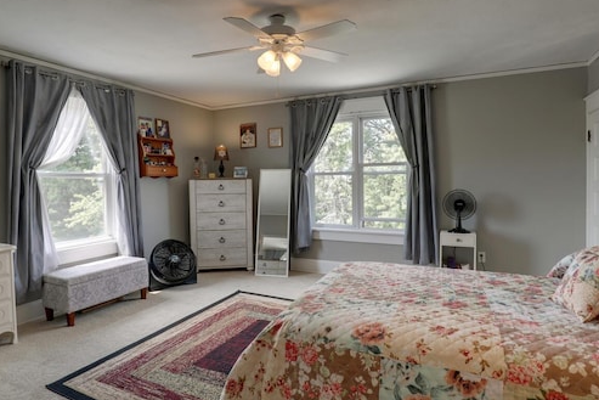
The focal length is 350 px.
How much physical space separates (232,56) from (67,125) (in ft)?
6.22

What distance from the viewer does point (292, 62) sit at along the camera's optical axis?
2.56 m

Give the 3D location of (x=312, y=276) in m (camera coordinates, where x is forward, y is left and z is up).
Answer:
(4.81, -0.17, -1.04)

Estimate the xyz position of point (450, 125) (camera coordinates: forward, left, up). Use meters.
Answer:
(4.26, -1.79, 0.89)

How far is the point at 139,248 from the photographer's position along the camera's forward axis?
13.6ft

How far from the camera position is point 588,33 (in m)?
2.99

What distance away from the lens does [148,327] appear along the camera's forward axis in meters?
3.07

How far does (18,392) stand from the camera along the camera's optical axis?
6.86 feet

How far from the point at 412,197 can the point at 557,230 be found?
58.7 inches

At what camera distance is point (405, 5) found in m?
2.41

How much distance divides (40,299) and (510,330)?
12.7 ft

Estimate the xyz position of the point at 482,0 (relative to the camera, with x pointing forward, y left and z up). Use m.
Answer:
(2.38, -1.22, 1.34)

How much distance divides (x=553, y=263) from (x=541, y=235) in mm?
316

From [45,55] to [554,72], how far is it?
5.09 metres

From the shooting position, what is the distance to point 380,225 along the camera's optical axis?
4749 mm

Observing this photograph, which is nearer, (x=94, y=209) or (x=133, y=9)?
(x=133, y=9)

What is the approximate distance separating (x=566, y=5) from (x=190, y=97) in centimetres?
419

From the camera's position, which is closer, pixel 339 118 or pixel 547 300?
pixel 547 300

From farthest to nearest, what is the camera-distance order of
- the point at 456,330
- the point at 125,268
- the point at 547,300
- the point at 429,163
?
the point at 429,163 → the point at 125,268 → the point at 547,300 → the point at 456,330

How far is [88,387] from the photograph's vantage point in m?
2.16

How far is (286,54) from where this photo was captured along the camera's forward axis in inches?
99.9

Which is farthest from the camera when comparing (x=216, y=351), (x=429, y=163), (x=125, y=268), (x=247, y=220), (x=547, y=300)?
(x=247, y=220)

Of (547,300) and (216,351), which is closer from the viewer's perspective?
(547,300)
